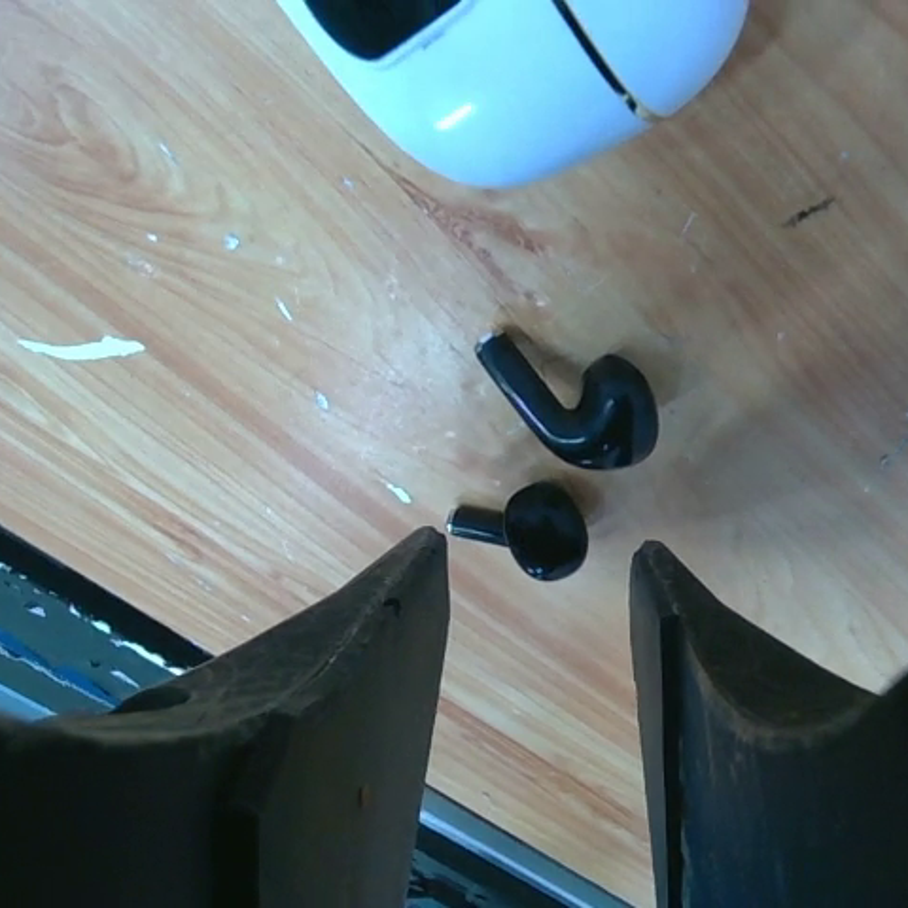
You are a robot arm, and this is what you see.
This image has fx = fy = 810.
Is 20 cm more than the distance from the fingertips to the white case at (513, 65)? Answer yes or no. Yes.
